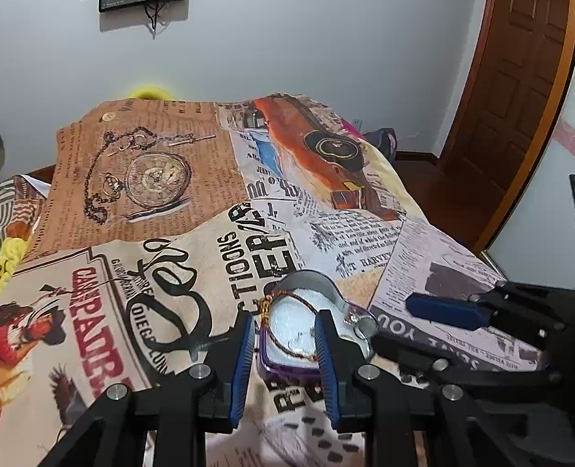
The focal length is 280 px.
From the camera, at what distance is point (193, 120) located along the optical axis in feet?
2.071

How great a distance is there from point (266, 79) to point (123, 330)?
1.396 metres

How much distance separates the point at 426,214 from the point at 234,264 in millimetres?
1543

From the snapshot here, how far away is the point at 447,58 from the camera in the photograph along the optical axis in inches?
57.41

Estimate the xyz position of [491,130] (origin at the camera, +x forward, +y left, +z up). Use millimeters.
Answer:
(1440, -1389, 730)

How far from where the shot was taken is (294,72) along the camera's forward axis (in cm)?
130.4

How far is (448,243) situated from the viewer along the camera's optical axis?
0.352m

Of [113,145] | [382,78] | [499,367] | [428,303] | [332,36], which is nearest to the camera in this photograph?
[428,303]

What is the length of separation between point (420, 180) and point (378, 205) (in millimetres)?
1494

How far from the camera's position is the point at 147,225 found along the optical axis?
16.42 inches

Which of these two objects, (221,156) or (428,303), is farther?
(221,156)

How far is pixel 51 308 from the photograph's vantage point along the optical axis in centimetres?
20.8

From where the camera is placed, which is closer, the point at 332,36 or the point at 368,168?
the point at 368,168

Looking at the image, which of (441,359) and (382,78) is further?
(382,78)

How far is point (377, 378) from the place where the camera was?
7.2 cm

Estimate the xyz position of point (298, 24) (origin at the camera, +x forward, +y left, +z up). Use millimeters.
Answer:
(1117, -57, 1060)

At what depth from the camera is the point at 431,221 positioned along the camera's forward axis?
4.875 feet

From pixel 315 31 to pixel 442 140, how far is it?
1.356 m

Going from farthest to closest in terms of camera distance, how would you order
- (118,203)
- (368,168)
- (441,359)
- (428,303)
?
(368,168) → (118,203) → (428,303) → (441,359)

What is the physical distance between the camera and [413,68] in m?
1.465

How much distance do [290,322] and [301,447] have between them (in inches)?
3.93

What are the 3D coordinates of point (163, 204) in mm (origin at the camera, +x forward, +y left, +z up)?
(449, 215, 52)

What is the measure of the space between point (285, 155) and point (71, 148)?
1.575 feet
